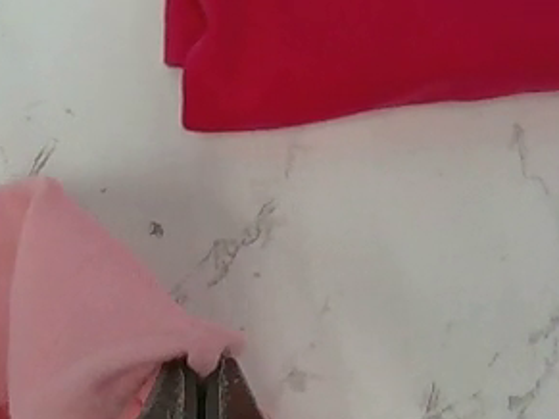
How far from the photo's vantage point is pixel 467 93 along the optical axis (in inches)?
10.94

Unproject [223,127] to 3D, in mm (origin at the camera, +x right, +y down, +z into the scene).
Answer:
(-21, -30, 280)

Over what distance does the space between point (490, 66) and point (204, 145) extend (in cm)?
10.7

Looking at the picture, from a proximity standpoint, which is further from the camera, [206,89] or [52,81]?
[52,81]

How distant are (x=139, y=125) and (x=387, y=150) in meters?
0.10

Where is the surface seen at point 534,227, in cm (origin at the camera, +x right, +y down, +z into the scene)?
(9.3, 0.7, 28.3)

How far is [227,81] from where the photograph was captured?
0.879ft

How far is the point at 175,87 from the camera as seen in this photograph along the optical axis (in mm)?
302

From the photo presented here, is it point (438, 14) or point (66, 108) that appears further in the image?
point (66, 108)

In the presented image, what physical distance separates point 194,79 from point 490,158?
0.11 meters

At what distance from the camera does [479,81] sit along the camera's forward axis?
0.892 feet

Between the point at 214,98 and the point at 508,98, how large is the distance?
0.11 m

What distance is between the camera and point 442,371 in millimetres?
270

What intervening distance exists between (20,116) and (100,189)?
0.05 meters

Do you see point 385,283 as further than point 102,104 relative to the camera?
No

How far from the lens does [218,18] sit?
10.51 inches

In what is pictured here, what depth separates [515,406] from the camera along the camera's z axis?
266mm

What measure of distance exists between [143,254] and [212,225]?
0.03 metres

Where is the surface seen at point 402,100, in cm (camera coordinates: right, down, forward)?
(4.4, -3.8, 27.9)

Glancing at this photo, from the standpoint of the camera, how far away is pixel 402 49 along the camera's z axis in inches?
10.61

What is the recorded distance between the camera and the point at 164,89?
302 millimetres
